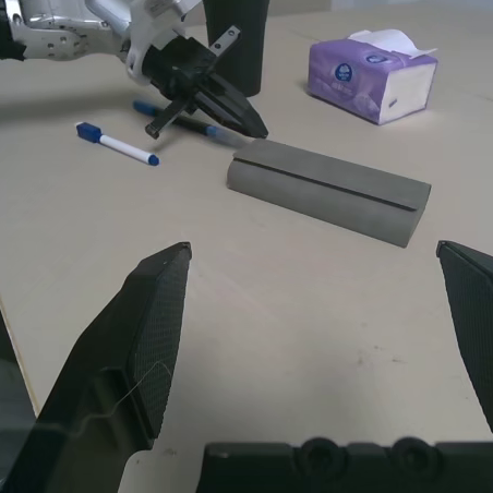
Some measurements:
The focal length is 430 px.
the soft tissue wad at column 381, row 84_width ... 15.1 cm.
